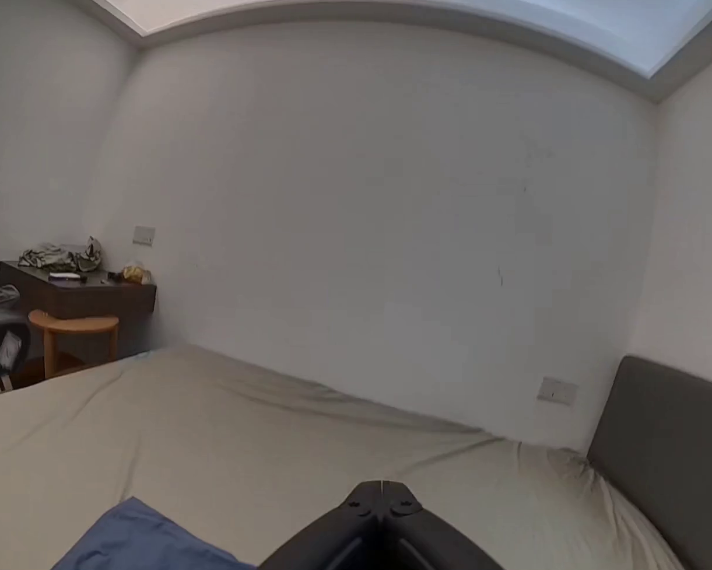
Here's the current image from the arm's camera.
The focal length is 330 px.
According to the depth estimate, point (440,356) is 1.29 m from the camera.
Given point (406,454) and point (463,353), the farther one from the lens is point (463,353).
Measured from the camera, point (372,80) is 1.41 m away.
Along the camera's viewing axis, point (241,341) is 1.47 m out.
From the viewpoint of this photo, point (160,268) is 1.59 m away.
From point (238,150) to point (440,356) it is 1.36 m.
